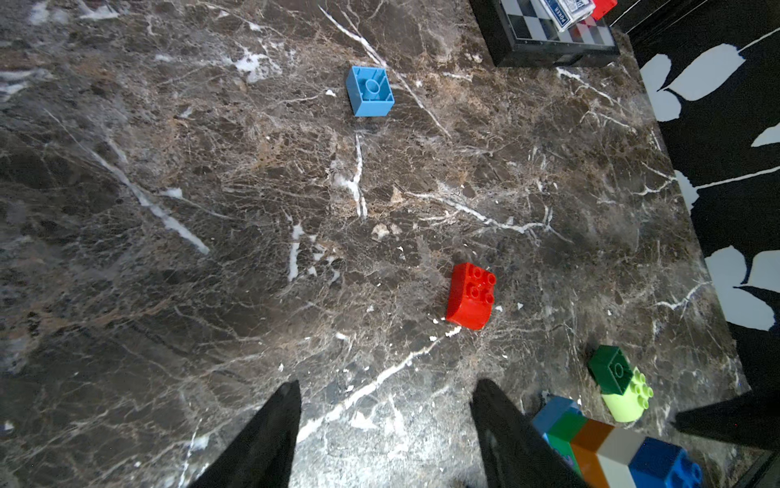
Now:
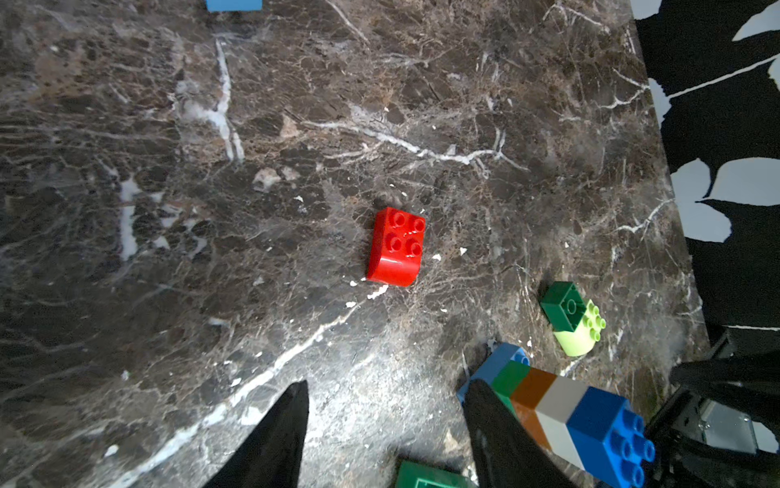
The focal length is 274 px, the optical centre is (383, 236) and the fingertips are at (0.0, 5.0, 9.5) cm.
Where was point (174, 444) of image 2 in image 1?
[305, 431]
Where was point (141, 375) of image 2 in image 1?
[291, 370]
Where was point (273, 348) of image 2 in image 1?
[376, 365]
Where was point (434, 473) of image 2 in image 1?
out of view
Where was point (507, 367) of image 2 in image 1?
[563, 416]
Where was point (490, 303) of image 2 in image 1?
[543, 356]
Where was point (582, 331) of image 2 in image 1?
[630, 396]
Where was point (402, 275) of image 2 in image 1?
[476, 319]
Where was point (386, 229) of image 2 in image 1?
[466, 279]
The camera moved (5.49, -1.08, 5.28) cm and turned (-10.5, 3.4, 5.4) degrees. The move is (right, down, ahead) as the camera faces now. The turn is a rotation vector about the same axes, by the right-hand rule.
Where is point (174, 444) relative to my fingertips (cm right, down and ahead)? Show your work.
Same point in image 1: (305, 431)
Lens distortion: small
Corrected for the turn = (305, 431) rotated by (10.5, -3.4, -5.4) degrees = (311, 372)
Shift in x = 311 - 174 = 137 px
Pixels from centre = 311 - 383 = -72 px
Depth = (focal length * move right - pixels from centre * move ahead) / shift = (274 * 5.49 - (-72) * 5.28) / 137 = (1504.26 - (-380.16)) / 137 = 1884.42 / 137 = 13.8 cm
Right of the camera ≈ -10.6 cm
Down from the camera ≈ 9.9 cm
From the fingertips = (right, down, depth) - fingertips = (-10.6, 9.9, 13.8) - (0.0, 5.0, 9.5) = (-10.6, 4.9, 4.3) cm
Between the fingers? no
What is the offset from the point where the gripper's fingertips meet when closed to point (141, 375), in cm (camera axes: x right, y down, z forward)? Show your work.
Same point in image 1: (291, 370)
Lens distortion: small
Corrected for the turn = (291, 370) rotated by (10.5, -3.4, -5.4) degrees = (290, 322)
Shift in x = 290 - 141 = 149 px
Pixels from centre = 290 - 383 = -93 px
Depth = (focal length * move right - pixels from centre * move ahead) / shift = (274 * 5.49 - (-93) * 5.28) / 149 = (1504.26 - (-491.04)) / 149 = 1995.3 / 149 = 13.4 cm
Right of the camera ≈ -11.8 cm
Down from the camera ≈ 6.4 cm
From the fingertips = (right, down, depth) - fingertips = (-11.8, 6.4, 13.4) - (0.0, 5.0, 9.5) = (-11.8, 1.4, 3.9) cm
Between the fingers? no
